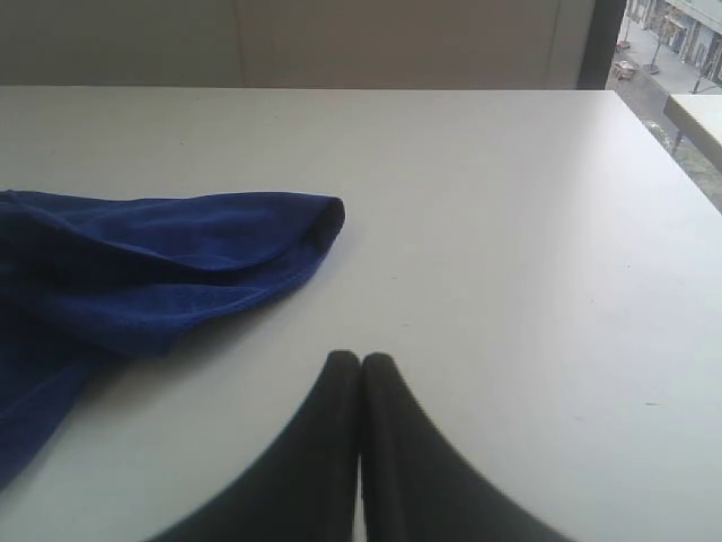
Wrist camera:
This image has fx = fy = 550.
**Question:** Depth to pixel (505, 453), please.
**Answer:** 11.2 inches

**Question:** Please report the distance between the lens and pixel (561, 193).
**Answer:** 19.8 inches

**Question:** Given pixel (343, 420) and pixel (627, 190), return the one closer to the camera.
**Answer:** pixel (343, 420)

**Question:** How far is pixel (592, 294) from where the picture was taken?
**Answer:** 15.3 inches

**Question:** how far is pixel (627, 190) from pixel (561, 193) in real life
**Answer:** 2.4 inches

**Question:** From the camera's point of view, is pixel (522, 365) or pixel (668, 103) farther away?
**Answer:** pixel (668, 103)

